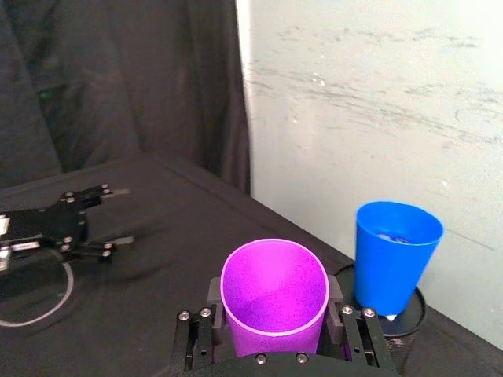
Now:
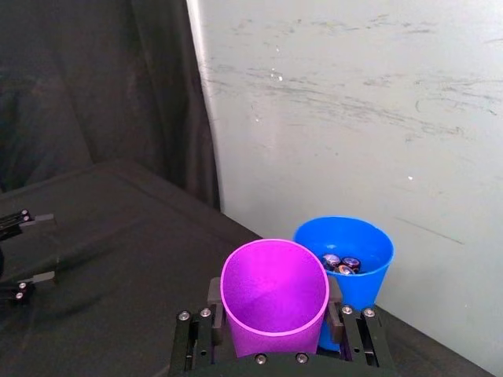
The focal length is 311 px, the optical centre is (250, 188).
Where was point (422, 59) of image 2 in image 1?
[465, 71]
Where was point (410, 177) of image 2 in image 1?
[444, 183]
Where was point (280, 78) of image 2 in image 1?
[322, 82]
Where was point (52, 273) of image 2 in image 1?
[132, 239]
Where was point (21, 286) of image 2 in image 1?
[106, 246]
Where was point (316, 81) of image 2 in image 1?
[357, 87]
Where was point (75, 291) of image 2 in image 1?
[137, 261]
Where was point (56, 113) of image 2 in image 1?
[113, 104]
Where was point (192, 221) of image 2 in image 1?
[236, 209]
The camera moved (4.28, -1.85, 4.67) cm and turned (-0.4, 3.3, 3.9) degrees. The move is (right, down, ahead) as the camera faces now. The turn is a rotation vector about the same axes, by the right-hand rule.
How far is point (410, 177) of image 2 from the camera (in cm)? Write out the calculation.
In image 1: (444, 183)
Lens distortion: small
With the camera's turn undone = (444, 183) rotated by (0.4, -3.3, -3.9) degrees = (419, 169)
Disparity in x = 419 - 410 = 9 px, too small to triangulate
Depth ~ 54.9 cm
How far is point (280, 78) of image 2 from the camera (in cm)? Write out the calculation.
In image 1: (322, 82)
Lens distortion: small
With the camera's turn undone = (322, 82) rotated by (0.4, -3.3, -3.9) degrees = (296, 77)
Disparity in x = 296 - 280 = 16 px
Pixels from centre = 296 - 250 = 46 px
Depth = (focal length * move right - pixels from centre * move ahead) / disparity = (311 * 4.28 - 46 * 4.67) / 16 = (1331.08 - 214.82) / 16 = 1116.26 / 16 = 69.8 cm
